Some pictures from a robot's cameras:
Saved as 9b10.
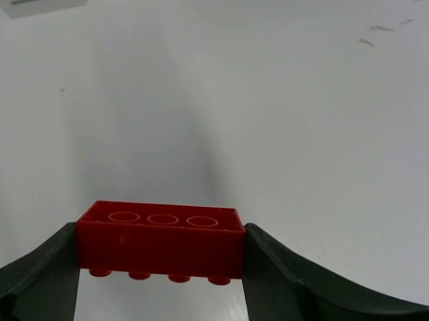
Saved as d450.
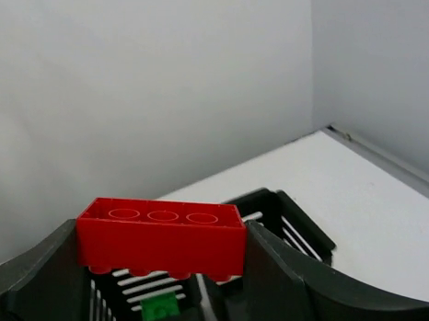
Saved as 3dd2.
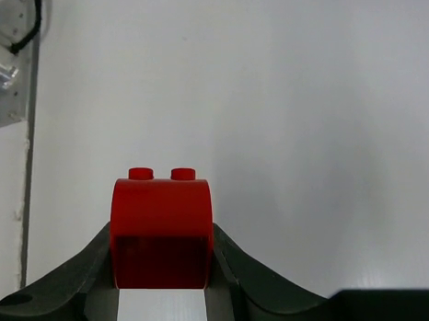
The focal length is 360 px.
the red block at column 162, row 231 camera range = 11 cm.
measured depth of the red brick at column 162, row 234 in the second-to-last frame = 13 cm.
